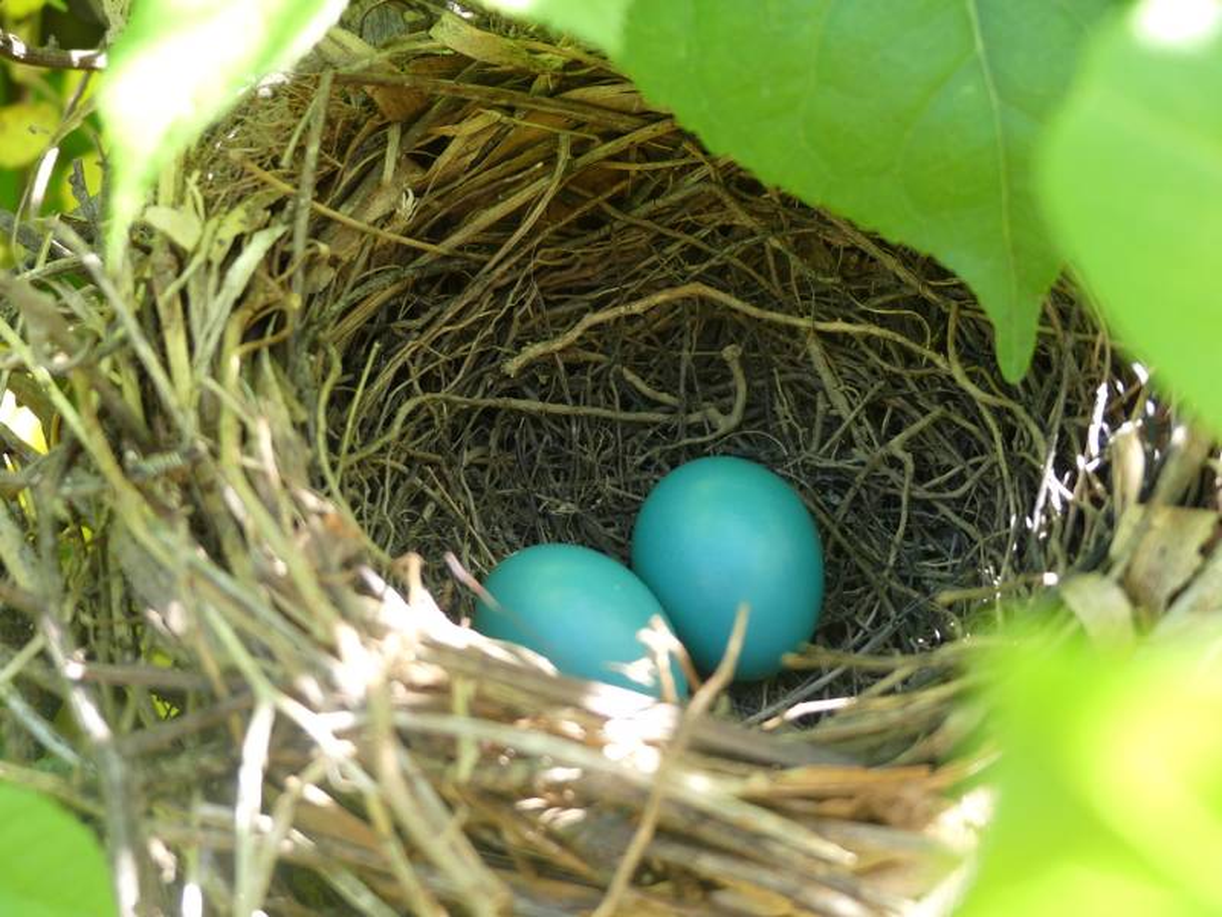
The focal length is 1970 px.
Estimate the distance between the camera and the dead leaf @ (488,46).
1. 10.5 cm
2. 7.0 cm
3. 15.8 cm
4. 23.8 cm
Answer: 4
Find the distance between the brown leaf @ (1100,607) and the camera.
1. 10.3 cm
2. 19.4 cm
3. 5.5 cm
Answer: 2
Who's closer to the camera, the spot at (869,398) or the spot at (1030,129)?
1. the spot at (869,398)
2. the spot at (1030,129)
Answer: 2
What depth does the camera see the pair of blue eggs at?
1. 12.6 cm
2. 25.2 cm
3. 17.8 cm
4. 8.9 cm
Answer: 2
Camera-wise, the spot at (517,414) or the spot at (669,12), which is closer?
1. the spot at (517,414)
2. the spot at (669,12)
Answer: 2
how far away is the pair of blue eggs @ (671,580) from the spot at (869,398)
1. 14.1 cm
2. 2.1 cm
3. 3.9 cm
4. 7.5 cm
Answer: 3
